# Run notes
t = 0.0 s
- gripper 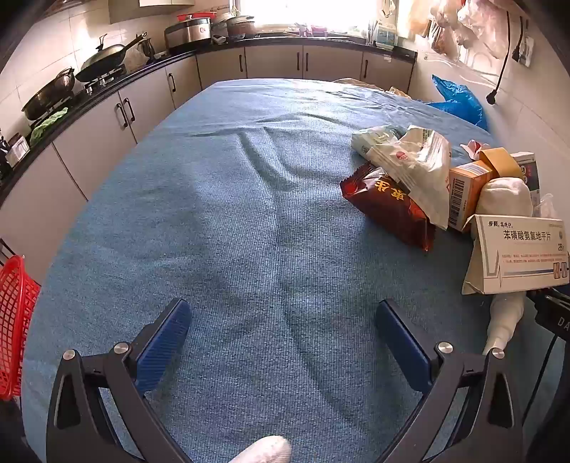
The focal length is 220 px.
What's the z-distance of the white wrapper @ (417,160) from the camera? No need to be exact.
About 0.12 metres from the camera.
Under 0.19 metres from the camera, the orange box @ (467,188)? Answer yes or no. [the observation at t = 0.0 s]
yes
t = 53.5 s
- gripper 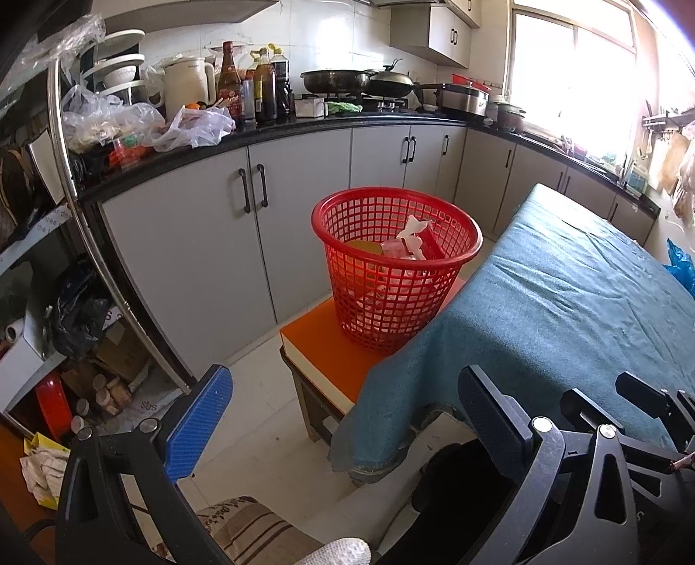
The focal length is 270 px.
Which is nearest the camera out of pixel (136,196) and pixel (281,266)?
The closer one is pixel (136,196).
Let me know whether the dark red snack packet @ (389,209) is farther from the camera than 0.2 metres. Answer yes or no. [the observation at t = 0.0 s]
no
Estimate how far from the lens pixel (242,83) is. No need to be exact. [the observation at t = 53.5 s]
Looks like 0.60 metres.
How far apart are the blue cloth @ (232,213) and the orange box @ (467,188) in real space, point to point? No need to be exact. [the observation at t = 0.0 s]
0.17 metres or so.
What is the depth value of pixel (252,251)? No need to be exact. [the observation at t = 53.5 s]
Looks like 0.77 metres.
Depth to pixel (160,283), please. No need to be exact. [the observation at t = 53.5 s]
0.57 metres.
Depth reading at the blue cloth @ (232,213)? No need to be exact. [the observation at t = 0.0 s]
Around 0.15 metres.
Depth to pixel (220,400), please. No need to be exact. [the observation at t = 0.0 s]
0.08 metres or so.
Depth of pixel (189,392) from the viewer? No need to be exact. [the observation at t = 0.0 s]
I'd say 0.08 metres.
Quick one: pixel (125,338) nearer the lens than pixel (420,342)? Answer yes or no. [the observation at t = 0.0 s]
no
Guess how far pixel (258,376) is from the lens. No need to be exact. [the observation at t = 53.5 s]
0.91 metres.
